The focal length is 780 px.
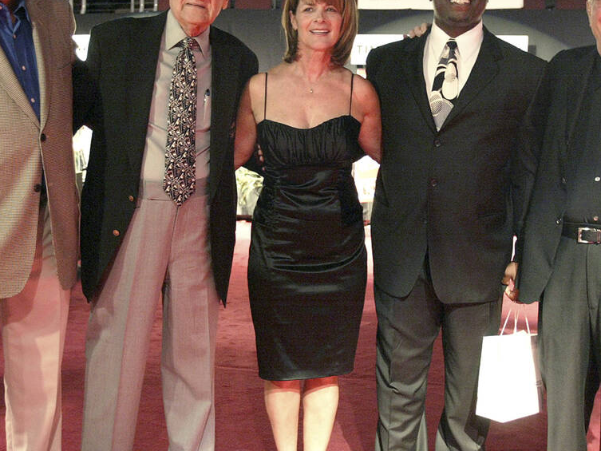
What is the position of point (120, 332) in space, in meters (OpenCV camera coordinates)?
(-0.57, 0.34, 2.48)

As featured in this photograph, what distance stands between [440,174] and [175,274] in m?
0.90

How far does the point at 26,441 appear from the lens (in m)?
2.40

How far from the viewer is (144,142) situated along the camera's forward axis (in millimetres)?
2385

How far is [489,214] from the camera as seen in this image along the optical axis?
2.47 metres

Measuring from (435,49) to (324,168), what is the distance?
1.74 feet

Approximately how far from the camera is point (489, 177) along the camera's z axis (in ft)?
8.02

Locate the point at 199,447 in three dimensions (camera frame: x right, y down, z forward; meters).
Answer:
(-0.34, 0.74, 2.65)

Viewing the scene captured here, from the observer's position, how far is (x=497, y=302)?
101 inches

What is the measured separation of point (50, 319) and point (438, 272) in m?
1.20

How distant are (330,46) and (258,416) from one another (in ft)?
5.86

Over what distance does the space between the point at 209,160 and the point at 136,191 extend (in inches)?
9.6

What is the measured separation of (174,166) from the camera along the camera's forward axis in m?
2.38

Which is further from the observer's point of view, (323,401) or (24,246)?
(323,401)

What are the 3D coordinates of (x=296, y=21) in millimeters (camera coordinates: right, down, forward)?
(-12, -636, 2427)

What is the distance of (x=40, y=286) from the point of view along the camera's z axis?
2328mm

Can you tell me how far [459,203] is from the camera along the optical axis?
8.03 feet

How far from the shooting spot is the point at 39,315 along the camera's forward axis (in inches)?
92.2

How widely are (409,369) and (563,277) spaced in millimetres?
573
